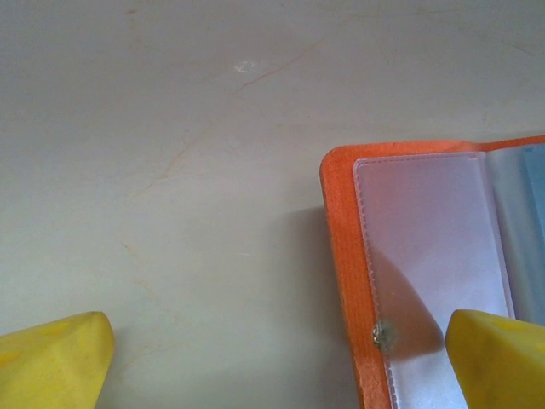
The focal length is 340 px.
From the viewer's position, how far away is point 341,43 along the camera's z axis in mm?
123

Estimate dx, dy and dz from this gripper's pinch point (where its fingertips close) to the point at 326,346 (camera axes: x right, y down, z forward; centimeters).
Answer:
(1.6, 1.3, 1.9)

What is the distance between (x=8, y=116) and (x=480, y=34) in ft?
0.567

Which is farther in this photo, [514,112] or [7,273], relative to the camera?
[514,112]

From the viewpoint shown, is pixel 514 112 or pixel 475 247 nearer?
pixel 475 247

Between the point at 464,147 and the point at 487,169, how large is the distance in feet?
0.043

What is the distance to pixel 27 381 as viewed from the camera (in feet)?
0.213

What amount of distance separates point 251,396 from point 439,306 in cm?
6.5

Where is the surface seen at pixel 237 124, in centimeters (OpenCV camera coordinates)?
(-1.2, -2.7, 11.4)

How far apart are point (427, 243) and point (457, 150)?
33 millimetres

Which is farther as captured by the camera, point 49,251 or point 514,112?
point 514,112

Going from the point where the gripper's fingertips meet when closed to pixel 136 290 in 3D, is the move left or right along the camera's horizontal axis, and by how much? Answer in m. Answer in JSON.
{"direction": "left", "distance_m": 0.045}

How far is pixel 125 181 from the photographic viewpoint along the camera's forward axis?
0.353 ft

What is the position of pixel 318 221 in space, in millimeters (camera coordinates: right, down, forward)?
(16, 6, 116)

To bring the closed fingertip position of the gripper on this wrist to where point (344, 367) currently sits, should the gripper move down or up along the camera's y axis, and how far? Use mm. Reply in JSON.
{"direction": "down", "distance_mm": 20}

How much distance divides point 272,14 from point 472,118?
0.085 metres

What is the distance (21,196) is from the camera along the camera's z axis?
0.103 m

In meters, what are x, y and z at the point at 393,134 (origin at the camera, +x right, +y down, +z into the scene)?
(0.044, -0.026, 0.123)

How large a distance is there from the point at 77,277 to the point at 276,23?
10.9 cm

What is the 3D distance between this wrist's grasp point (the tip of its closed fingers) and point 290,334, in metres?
0.020

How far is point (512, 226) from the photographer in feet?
0.363

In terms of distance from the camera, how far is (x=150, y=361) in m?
0.104

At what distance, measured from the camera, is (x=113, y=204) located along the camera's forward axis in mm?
106

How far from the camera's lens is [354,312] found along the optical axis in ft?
0.290

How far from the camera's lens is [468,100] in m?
0.129
